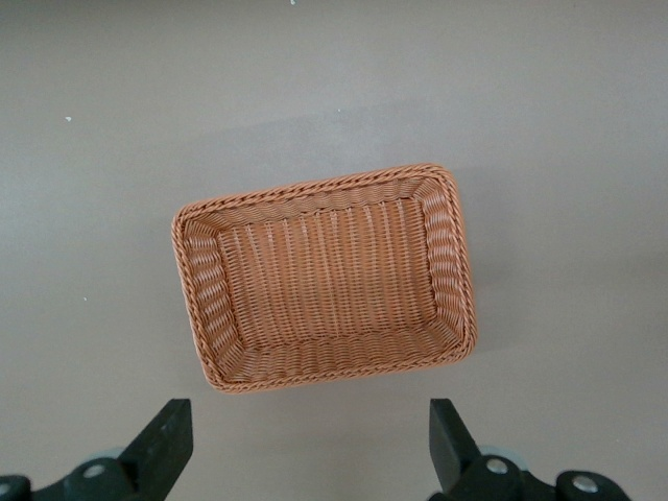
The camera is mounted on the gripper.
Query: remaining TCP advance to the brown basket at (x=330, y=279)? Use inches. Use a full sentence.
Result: The brown basket lies ahead of the gripper tips, along the gripper axis, by 14.9in.
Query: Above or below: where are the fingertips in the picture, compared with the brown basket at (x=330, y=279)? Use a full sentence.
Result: The fingertips appear below the brown basket at (x=330, y=279) in the picture.
